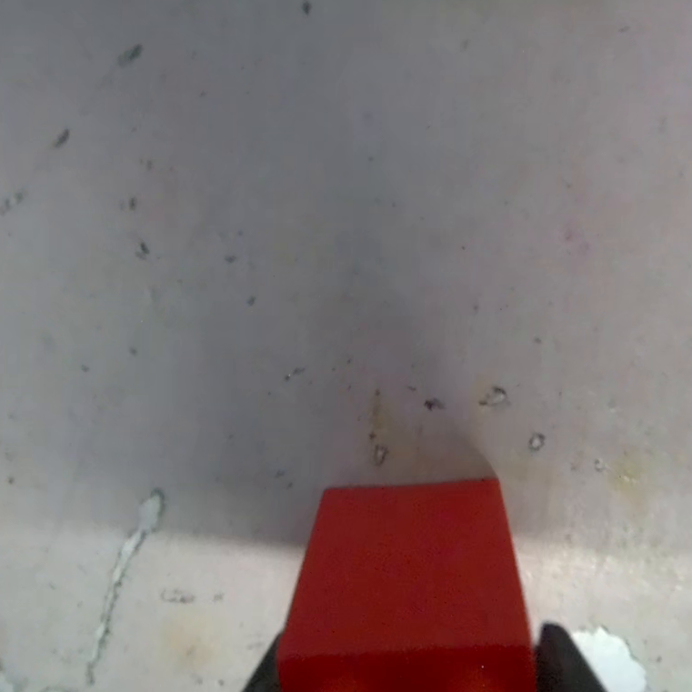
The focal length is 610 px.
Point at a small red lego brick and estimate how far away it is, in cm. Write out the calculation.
Pixel: (406, 668)
Edge pixels: (281, 640), (530, 637)
Apparent size = sqrt((530 - 281)^2 + (640 - 637)^2) = 249 px
Physical size ≈ 3.0 cm
Depth = focal length * physical size / apparent size = 610 * 3.0 / 249 = 7.3 cm
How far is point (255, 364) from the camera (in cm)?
10.4
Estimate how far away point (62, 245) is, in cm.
10.0
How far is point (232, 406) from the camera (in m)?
0.105
